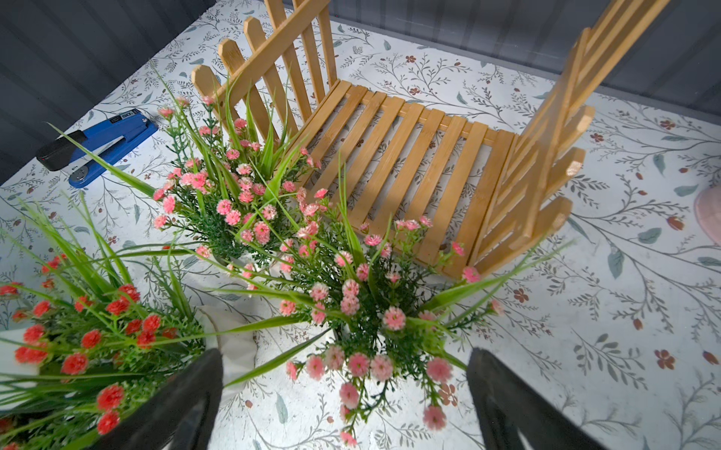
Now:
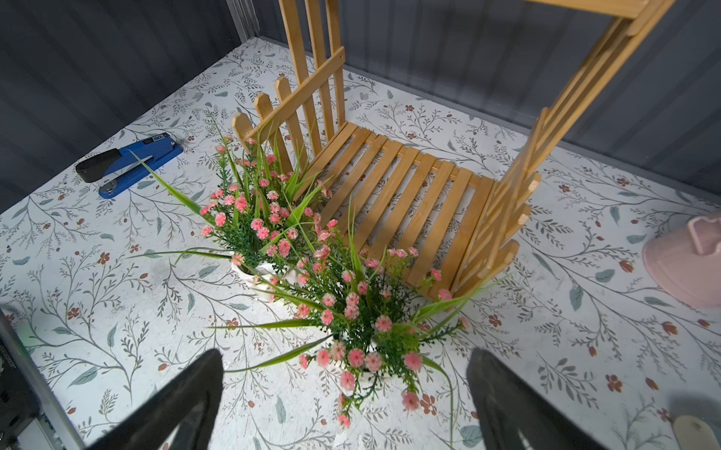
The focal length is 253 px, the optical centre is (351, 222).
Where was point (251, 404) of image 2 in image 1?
[249, 404]
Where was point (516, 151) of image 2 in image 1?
[538, 98]
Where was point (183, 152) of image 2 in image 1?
[158, 130]
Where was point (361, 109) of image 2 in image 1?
[355, 65]
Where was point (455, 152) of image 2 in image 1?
[466, 105]
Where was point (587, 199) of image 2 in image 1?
[625, 148]
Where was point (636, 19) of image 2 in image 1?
out of view
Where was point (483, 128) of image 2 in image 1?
[498, 75]
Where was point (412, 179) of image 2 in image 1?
[418, 140]
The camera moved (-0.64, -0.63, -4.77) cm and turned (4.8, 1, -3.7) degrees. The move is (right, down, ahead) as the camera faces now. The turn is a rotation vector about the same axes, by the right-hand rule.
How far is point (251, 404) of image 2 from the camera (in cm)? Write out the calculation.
Same point in image 1: (249, 404)
Lens distortion: small, but non-square pixels can throw off triangulation
Depth ≈ 29.4 cm
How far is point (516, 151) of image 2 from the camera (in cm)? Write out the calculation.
Same point in image 1: (538, 98)
Lens distortion: small, but non-square pixels can throw off triangulation
Depth ≈ 46.2 cm
